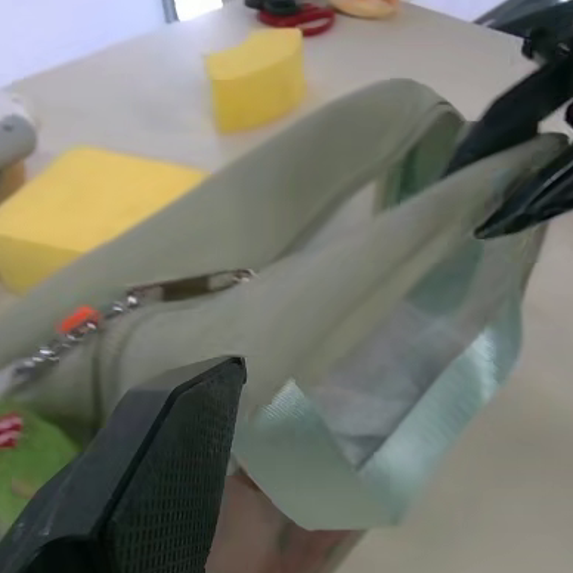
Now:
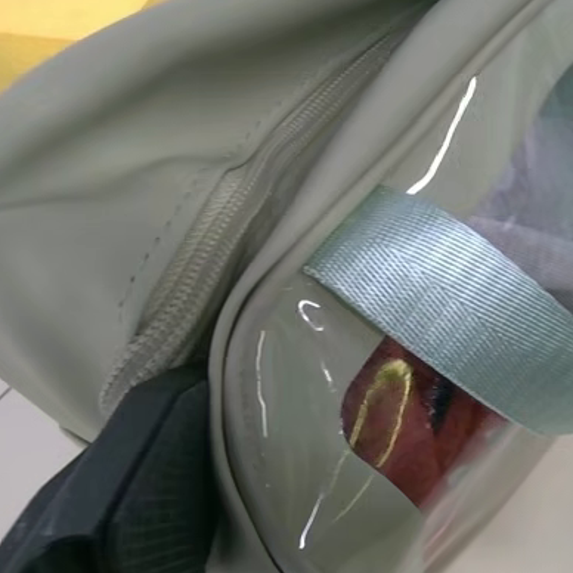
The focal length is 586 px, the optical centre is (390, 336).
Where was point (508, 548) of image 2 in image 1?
out of view
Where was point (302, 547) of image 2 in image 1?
out of view
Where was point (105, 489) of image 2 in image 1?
on the gripper
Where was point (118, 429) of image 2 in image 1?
on the gripper
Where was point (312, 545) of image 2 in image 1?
out of view
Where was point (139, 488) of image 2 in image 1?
on the gripper
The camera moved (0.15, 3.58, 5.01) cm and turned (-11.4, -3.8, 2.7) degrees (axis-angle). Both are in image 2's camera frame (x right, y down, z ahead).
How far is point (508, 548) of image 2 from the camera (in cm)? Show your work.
Same point in image 1: out of view, so can't triangulate
Depth ≈ 18.5 cm
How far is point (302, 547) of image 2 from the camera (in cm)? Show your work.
Same point in image 1: out of view, so can't triangulate
Depth ≈ 8.9 cm
